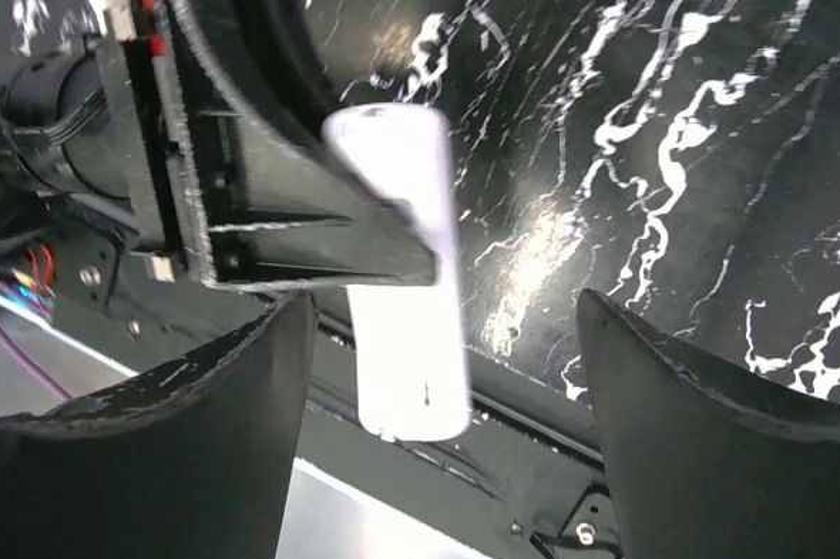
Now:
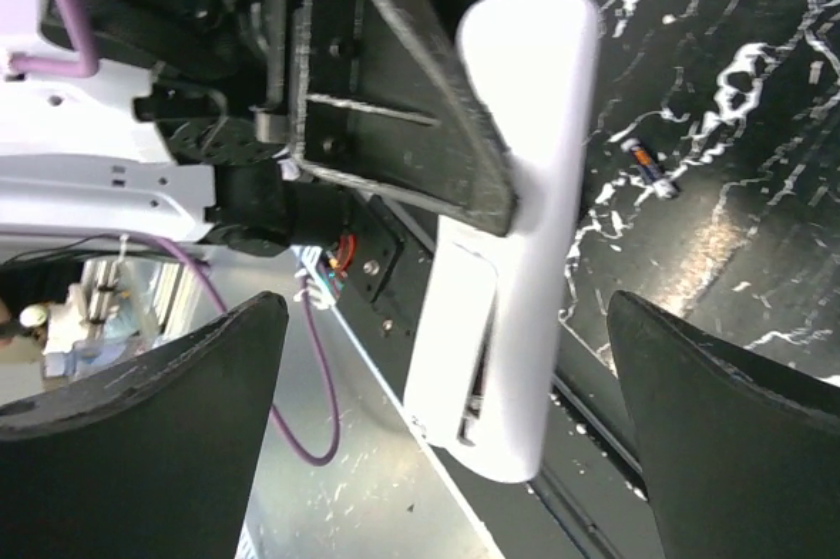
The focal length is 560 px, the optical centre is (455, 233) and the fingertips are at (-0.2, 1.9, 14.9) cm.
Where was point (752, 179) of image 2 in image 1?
[455, 131]
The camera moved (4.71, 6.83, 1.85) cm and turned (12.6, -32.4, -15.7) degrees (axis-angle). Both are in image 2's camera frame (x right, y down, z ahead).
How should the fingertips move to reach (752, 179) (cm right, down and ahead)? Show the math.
In image 1: (455, 131)
Lens distortion: small
Corrected for the turn = (455, 131) rotated by (-12.6, 32.4, 15.7) degrees = (821, 304)
Disparity in y = 304 − 179 = 125 px
Pixels from centre = 304 − 233 = 71 px
Depth = (focal length × move down − pixels from centre × move ahead) ÷ disparity = (560 × 6.83 − 71 × 1.85) ÷ 125 = (3824.8 − 131.35) ÷ 125 = 3693.45 ÷ 125 = 29.5 cm
Right of the camera ≈ 15.8 cm
Down from the camera ≈ -2.9 cm
Offset = (right, down, depth) − fingertips = (15.8, -2.9, 29.5) − (-0.2, 1.9, 14.9) = (16.0, -4.8, 14.6) cm
Between the fingers? no
